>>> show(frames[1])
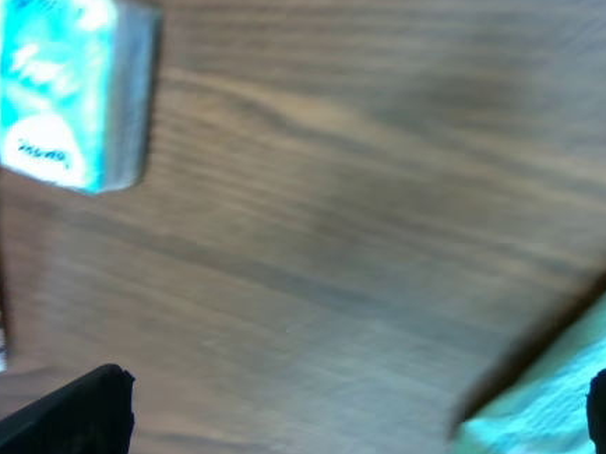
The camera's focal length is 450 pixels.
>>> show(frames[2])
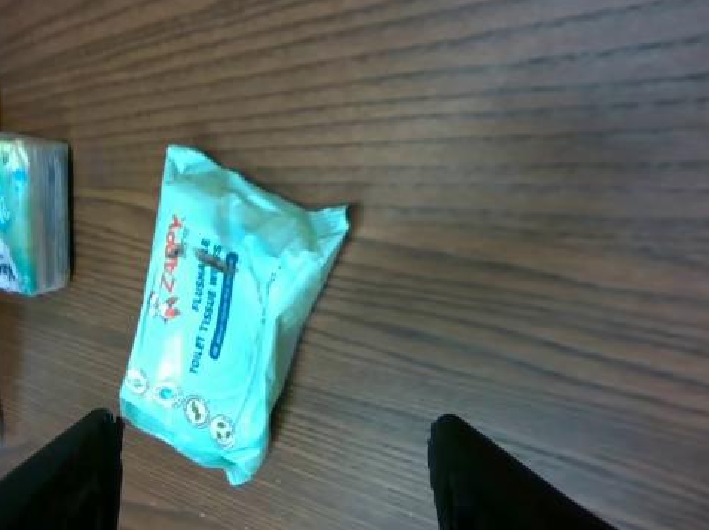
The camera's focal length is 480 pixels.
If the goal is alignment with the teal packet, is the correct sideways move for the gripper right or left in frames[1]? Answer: left
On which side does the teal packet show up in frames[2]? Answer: left
